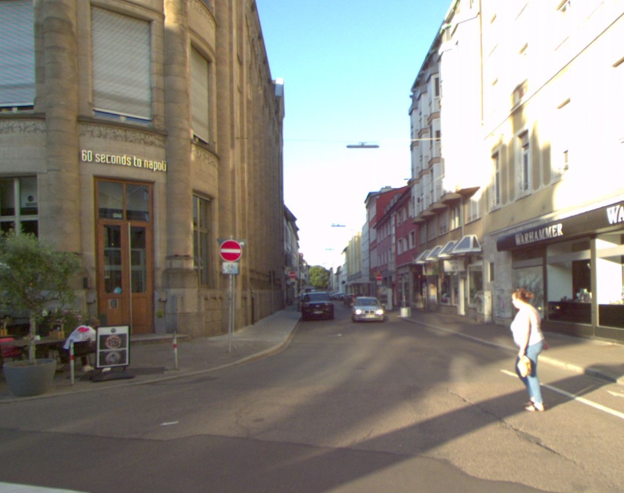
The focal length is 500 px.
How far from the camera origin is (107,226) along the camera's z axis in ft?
58.8

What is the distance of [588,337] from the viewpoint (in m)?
13.4

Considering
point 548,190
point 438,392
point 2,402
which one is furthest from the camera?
point 548,190

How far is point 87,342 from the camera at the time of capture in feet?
38.2

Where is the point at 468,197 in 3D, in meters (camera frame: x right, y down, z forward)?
(8.57, -2.63, 26.08)

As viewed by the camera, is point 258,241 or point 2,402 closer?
point 2,402

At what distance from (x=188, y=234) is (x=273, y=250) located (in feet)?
79.3

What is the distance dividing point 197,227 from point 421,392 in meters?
13.8

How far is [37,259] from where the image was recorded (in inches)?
378

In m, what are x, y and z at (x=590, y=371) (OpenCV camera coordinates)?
(5.67, 2.53, 9.08)

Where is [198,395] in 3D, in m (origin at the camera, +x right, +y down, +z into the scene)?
(-1.96, 2.74, 9.50)

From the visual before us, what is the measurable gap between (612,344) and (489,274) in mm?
10302

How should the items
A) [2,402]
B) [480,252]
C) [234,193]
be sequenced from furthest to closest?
[480,252] > [234,193] > [2,402]

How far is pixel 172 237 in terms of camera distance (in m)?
18.3

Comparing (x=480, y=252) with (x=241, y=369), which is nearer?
(x=241, y=369)

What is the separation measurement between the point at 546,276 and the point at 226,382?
1139 centimetres

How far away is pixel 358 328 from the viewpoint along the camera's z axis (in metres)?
22.7

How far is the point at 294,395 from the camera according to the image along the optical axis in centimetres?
876

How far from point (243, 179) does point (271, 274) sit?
15033 millimetres

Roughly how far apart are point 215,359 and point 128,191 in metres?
8.03

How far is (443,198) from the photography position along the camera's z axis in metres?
30.1

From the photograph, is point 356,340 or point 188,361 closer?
point 188,361

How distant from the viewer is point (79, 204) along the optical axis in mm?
17302
